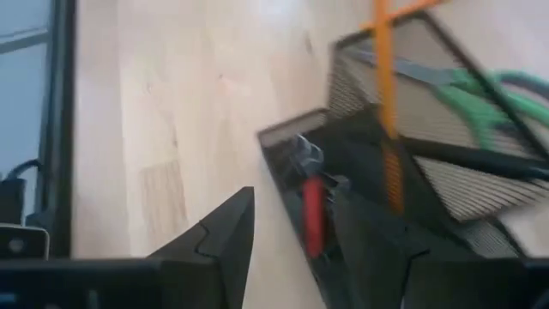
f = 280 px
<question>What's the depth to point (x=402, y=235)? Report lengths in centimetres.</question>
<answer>about 6.7 cm</answer>
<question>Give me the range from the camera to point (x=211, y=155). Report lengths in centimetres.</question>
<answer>about 23.2 cm</answer>
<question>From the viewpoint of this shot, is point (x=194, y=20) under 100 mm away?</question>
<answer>no</answer>
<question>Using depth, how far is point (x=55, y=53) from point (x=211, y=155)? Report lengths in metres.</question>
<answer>about 0.218 m</answer>
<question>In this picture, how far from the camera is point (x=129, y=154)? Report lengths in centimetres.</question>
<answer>about 24.1 cm</answer>
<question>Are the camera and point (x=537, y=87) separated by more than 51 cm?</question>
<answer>no</answer>
